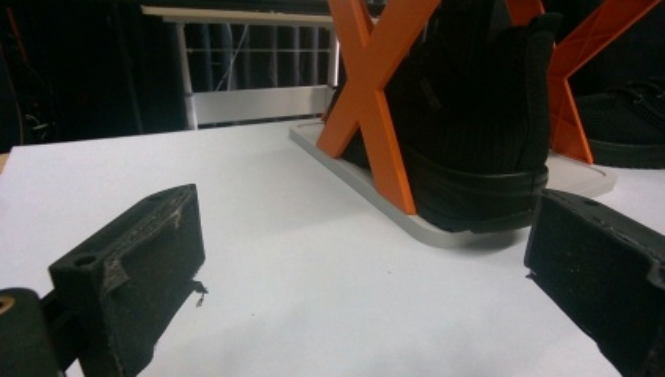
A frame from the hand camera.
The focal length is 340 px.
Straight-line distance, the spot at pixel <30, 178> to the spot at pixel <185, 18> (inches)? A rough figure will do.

43

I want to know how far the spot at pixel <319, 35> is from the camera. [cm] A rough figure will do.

218

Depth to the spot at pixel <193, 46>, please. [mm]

1856

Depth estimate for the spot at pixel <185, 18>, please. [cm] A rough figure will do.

117

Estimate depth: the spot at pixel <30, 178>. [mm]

283

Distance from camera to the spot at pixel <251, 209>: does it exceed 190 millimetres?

Yes

